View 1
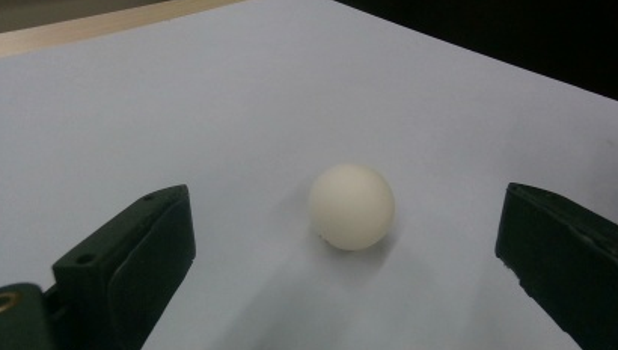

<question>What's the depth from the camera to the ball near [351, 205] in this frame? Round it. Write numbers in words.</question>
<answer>Five inches</answer>
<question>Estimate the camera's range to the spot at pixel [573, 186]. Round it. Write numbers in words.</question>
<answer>Eight inches</answer>
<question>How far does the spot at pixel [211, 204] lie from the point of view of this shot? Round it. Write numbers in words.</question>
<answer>Seven inches</answer>
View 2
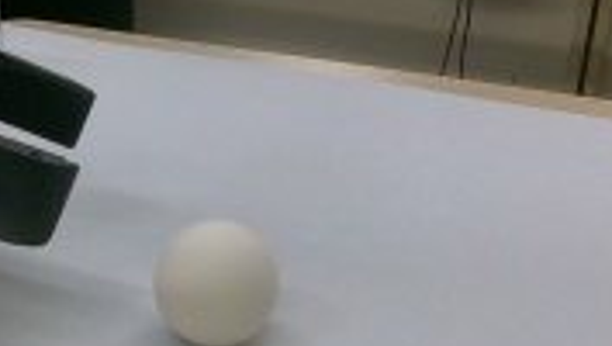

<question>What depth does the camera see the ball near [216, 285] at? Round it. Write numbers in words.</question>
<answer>Nine inches</answer>
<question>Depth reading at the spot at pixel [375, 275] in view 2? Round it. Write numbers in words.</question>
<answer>Eleven inches</answer>
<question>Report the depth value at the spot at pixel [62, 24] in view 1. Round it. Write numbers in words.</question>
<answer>Fourteen inches</answer>
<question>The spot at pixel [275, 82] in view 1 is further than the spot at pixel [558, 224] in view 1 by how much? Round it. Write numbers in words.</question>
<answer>Eight inches</answer>
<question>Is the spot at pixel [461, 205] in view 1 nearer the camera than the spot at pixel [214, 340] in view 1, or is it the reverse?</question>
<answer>The spot at pixel [214, 340] in view 1</answer>
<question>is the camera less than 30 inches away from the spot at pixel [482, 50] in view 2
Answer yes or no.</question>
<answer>No</answer>
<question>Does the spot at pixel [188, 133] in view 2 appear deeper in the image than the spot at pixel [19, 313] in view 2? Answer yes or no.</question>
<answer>Yes</answer>
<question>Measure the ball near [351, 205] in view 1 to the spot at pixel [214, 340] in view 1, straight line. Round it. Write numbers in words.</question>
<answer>Three inches</answer>
